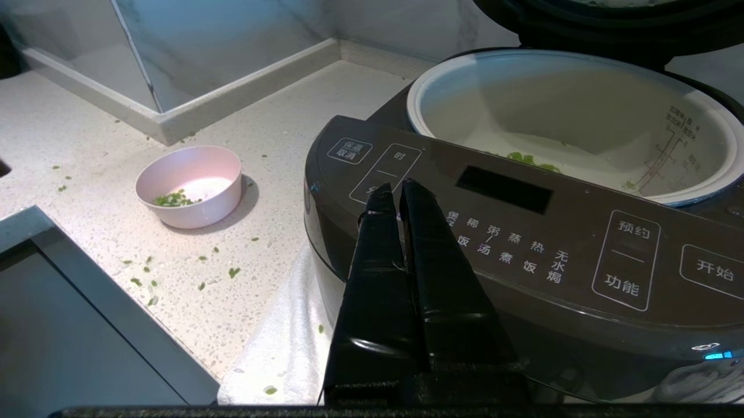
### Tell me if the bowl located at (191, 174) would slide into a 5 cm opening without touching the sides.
no

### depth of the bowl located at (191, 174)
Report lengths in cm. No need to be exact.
49 cm

